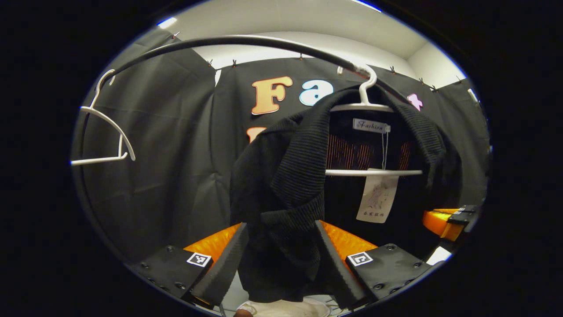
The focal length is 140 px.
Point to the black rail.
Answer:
(246, 42)

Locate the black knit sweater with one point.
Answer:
(286, 185)

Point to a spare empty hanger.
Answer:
(107,132)

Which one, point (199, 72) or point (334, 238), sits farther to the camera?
point (199, 72)

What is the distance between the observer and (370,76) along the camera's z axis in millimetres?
143

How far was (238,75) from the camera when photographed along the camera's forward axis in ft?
3.252

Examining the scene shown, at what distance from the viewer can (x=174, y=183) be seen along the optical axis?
1.900 ft

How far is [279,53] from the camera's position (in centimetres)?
97.4

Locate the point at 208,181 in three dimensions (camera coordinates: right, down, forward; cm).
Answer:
(-50.6, 16.5, 85.3)

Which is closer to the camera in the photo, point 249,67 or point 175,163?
point 175,163

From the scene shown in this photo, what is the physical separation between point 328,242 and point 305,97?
0.942 metres

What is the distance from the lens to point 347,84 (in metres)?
0.805

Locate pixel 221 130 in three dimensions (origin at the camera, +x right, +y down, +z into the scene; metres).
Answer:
(-0.449, -0.244, 0.943)

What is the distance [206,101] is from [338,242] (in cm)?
113.3

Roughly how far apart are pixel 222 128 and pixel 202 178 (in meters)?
0.425

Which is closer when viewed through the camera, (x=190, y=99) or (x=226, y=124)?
(x=190, y=99)

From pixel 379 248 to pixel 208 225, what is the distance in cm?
99.4

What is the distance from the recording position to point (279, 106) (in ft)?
2.869

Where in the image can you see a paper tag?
(377, 196)

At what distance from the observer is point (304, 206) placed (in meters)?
0.125

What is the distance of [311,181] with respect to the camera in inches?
4.95
